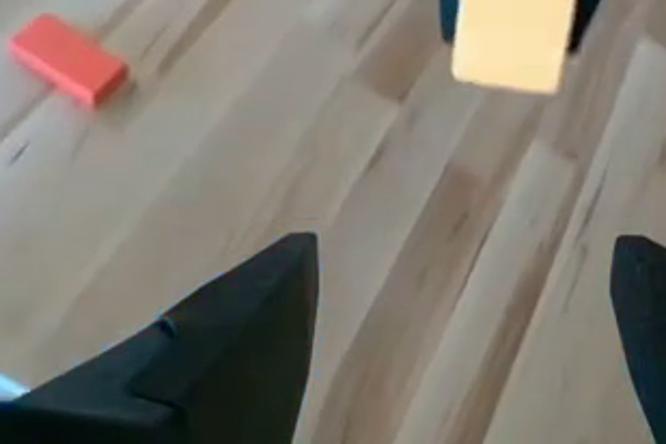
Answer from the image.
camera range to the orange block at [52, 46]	16 inches.
